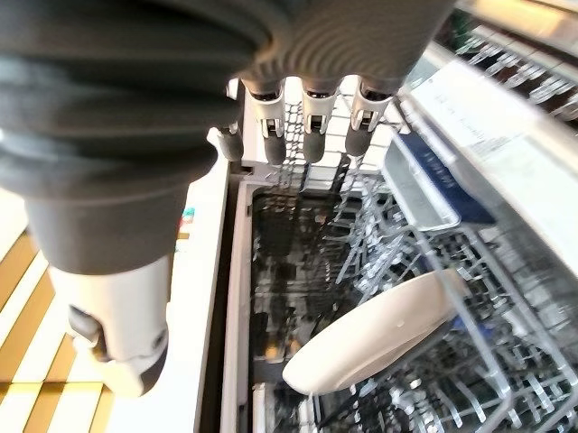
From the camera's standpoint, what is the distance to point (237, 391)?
0.312m

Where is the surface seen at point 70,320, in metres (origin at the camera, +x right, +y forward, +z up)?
(-0.045, 0.064, -0.020)

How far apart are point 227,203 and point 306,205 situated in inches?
6.38

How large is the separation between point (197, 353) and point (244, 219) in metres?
0.237

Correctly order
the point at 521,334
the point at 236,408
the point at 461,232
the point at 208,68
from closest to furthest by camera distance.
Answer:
the point at 208,68 < the point at 521,334 < the point at 461,232 < the point at 236,408

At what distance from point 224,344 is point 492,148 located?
34.0 centimetres

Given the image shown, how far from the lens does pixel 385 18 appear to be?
2.49 inches

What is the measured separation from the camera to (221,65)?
5.3cm

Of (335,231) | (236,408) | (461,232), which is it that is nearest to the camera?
(461,232)

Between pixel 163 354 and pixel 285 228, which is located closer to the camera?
pixel 163 354

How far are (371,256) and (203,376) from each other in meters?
0.276

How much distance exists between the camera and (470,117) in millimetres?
153

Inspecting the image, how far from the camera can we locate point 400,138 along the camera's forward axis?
314mm

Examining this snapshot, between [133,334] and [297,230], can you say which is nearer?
[133,334]

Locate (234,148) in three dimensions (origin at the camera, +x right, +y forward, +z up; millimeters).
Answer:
(-25, 172, 49)

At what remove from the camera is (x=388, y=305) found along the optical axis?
0.186 m

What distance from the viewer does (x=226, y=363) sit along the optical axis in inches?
13.13

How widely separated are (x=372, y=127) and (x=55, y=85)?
0.457 ft

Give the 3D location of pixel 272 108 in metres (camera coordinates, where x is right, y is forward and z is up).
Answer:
(-0.002, 0.145, 0.062)

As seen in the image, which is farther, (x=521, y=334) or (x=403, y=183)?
(x=403, y=183)

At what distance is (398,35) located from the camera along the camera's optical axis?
0.069 m

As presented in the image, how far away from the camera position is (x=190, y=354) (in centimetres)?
32.0

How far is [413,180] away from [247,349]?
28.1 cm
